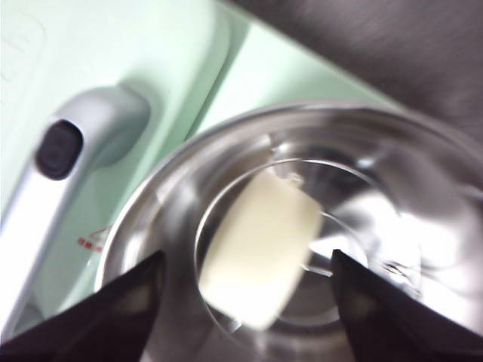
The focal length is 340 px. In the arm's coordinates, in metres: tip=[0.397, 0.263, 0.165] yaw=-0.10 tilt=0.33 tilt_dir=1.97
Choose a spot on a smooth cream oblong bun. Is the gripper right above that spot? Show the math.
Smooth cream oblong bun: at (260, 250)
Spot straight below the gripper: (253, 255)
Error right in the image: about 0.003 m
Error up in the image: about 0.002 m
Image right, in the arm's axes = (cos(yaw), sin(yaw)) = (cos(-0.10), sin(-0.10)) = (0.995, -0.100)
Image up, in the arm's axes = (-sin(yaw), cos(yaw)) = (0.100, 0.995)
Move = error right * image right + error up * image up = 0.003 * (0.995, -0.100) + 0.002 * (0.100, 0.995) = (0.003, 0.002) m
New position = tip + move = (0.397, 0.263) + (0.003, 0.002) = (0.400, 0.265) m
Length of the move = sqrt(0.003^2 + 0.002^2) = 0.004 m
Lined up (within 0.02 m)? 0.004 < 0.02, so yes
